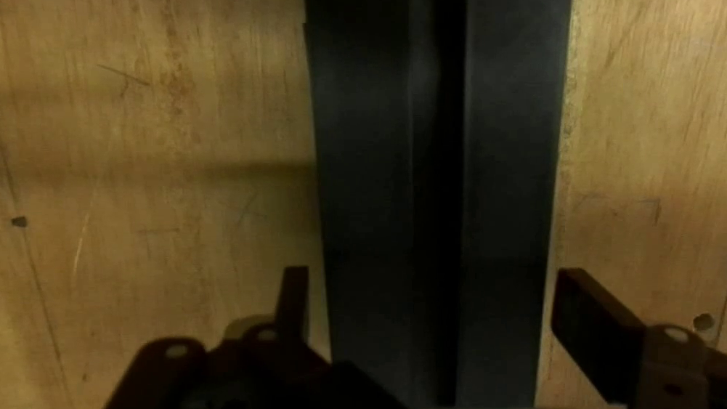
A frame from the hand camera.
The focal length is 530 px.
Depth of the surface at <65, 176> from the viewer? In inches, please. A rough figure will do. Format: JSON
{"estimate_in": 8}
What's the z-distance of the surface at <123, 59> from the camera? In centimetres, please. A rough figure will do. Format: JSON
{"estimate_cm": 19}
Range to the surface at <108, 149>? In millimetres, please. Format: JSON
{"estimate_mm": 204}
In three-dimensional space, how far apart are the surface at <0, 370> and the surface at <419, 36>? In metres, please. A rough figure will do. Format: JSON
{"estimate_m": 0.23}
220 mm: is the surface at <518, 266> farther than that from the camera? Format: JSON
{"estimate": false}
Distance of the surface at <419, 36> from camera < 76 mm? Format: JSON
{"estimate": false}
